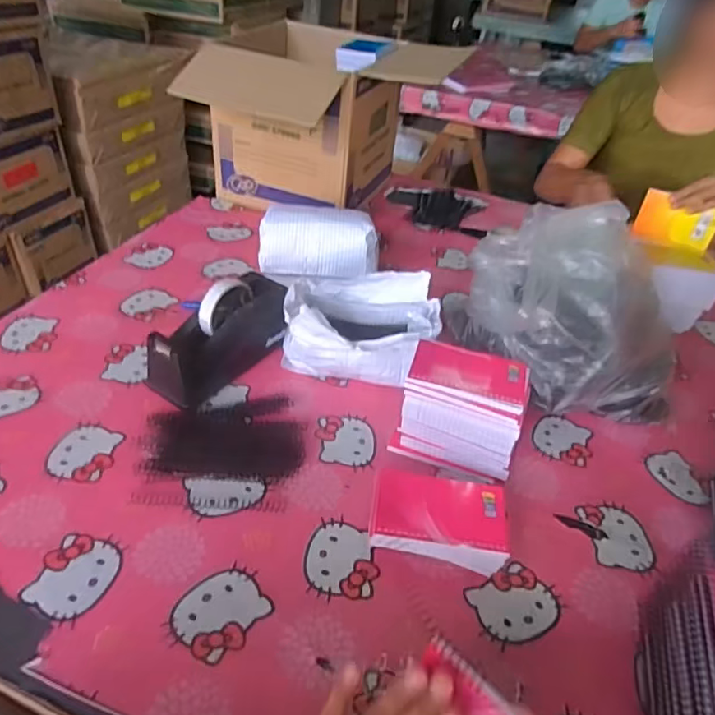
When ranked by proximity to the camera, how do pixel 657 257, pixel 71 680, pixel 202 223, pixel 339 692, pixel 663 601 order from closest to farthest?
pixel 339 692, pixel 71 680, pixel 663 601, pixel 657 257, pixel 202 223

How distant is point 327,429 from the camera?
0.707 m

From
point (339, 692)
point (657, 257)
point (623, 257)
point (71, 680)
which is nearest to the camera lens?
point (339, 692)

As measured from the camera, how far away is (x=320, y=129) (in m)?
1.021

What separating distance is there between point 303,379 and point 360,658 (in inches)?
15.08

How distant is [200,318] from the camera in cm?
71.4

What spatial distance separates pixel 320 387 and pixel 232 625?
0.340 meters

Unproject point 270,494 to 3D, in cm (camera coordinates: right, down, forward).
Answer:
(-9.7, 15.3, 62.0)

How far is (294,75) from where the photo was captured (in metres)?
1.088

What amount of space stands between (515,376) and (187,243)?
0.694 metres

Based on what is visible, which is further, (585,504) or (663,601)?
(585,504)

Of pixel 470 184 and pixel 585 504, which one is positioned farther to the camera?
pixel 470 184

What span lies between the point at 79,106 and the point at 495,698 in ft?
8.122

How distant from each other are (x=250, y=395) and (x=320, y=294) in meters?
0.173

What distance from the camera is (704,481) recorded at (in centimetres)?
69.0

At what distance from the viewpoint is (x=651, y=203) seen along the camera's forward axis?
1.071m

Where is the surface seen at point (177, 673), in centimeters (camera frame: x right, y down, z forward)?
(-15.3, 26.8, 47.2)

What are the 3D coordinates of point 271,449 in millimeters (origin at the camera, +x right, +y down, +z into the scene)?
(-103, 111, 670)

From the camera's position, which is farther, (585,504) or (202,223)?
(202,223)

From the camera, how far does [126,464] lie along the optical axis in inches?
24.89

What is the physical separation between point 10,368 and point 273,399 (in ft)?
1.170

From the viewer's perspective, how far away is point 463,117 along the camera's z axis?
217.7 cm

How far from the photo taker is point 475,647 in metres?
0.510
